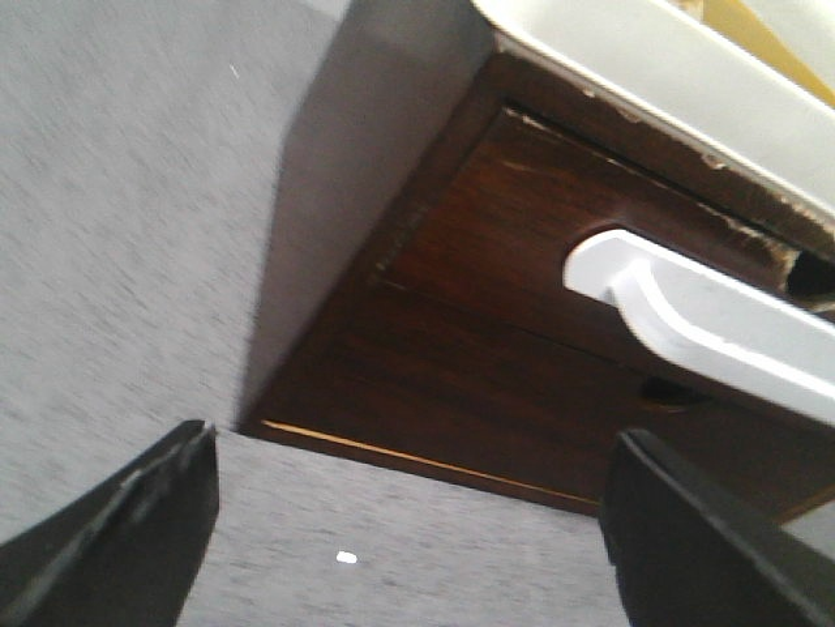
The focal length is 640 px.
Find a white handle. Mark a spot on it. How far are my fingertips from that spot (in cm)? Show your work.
Where the fingertips would meet: pixel (416, 470), depth ~ 11.6 cm
White handle: pixel (711, 342), depth ~ 22.8 cm
Ahead = object depth - fingertip depth = 22.8 - 11.6 = 11.2 cm
Right of the fingertips ~ 10.4 cm
Down from the fingertips ~ -1.4 cm
Total distance = sqrt(ahead**2 + right**2 + down**2) = sqrt(11.2**2 + 10.4**2 + (-1.4)**2) = 15.3 cm
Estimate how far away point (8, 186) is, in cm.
32.2
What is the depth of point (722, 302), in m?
0.243
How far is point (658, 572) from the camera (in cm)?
9.6
